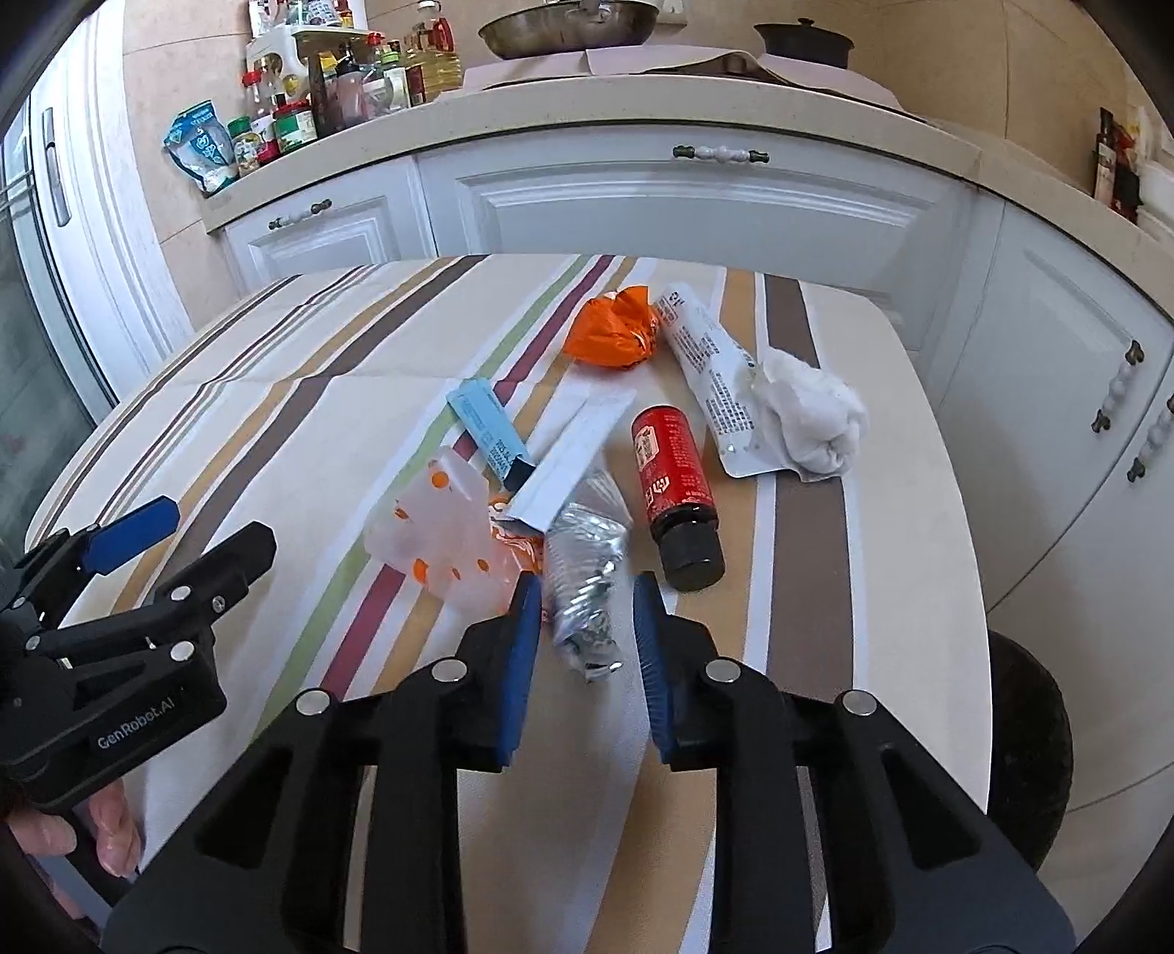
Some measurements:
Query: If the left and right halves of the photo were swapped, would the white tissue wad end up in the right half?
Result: No
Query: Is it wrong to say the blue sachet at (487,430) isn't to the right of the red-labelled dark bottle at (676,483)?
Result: No
